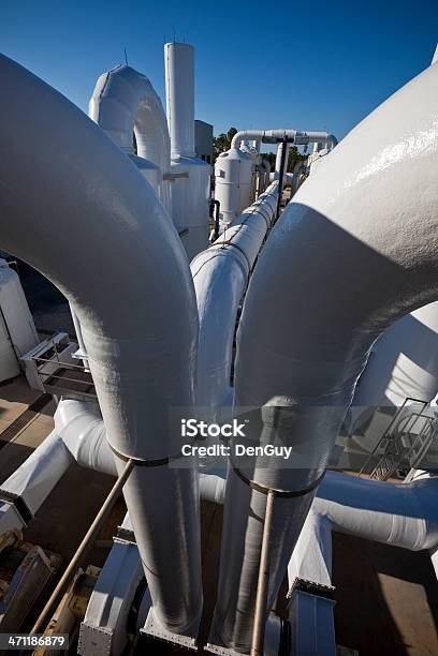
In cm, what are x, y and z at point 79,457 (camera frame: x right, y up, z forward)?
(-163, -152, 379)

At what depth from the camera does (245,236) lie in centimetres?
589

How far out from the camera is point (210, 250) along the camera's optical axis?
471 centimetres

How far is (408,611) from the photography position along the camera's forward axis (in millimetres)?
3732

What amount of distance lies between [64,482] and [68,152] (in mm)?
5186

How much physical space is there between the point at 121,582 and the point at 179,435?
2168 mm

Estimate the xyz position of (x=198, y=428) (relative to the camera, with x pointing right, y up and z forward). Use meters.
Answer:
(-0.11, -0.54, 1.74)

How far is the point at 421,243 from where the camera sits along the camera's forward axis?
809mm

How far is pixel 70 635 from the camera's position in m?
3.20

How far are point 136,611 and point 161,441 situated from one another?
2627mm

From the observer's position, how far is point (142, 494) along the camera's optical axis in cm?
183

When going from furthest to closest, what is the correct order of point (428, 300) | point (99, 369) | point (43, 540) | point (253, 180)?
point (253, 180) → point (43, 540) → point (99, 369) → point (428, 300)

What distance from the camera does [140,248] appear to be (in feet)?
3.55

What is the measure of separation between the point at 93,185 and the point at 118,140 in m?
4.56

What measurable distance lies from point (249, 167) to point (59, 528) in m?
13.5

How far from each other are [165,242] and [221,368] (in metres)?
2.52

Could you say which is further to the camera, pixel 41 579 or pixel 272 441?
pixel 41 579

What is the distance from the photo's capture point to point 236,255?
15.1 ft

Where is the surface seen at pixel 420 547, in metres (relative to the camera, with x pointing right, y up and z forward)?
(2.11, -2.30, 3.38)

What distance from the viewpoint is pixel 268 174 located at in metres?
20.0

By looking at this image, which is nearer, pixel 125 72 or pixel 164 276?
pixel 164 276

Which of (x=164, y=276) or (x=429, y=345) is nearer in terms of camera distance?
(x=164, y=276)

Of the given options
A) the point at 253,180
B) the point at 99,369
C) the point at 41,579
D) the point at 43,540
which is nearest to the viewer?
the point at 99,369
